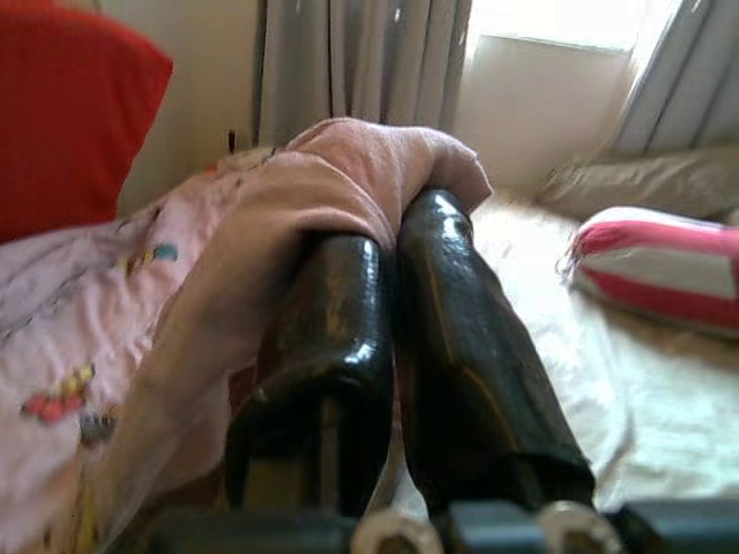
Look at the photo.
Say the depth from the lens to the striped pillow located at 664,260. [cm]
84.9 cm
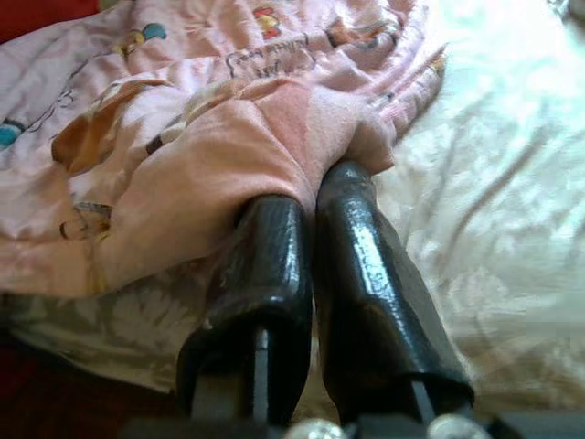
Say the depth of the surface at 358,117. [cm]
9.5 cm
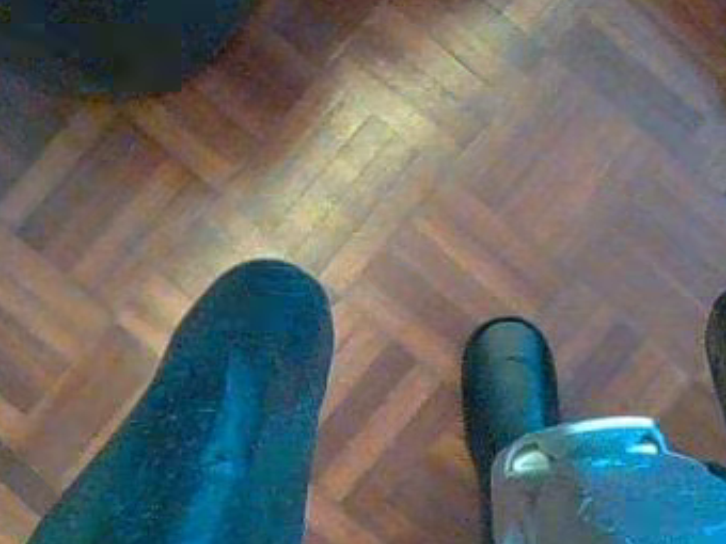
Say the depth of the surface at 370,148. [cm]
66.1 cm
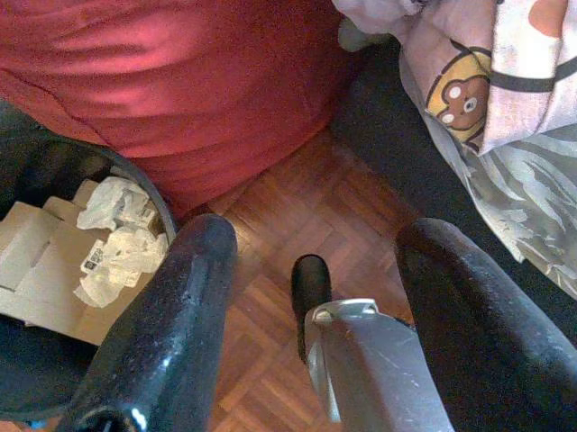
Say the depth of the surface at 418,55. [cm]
34.0 cm
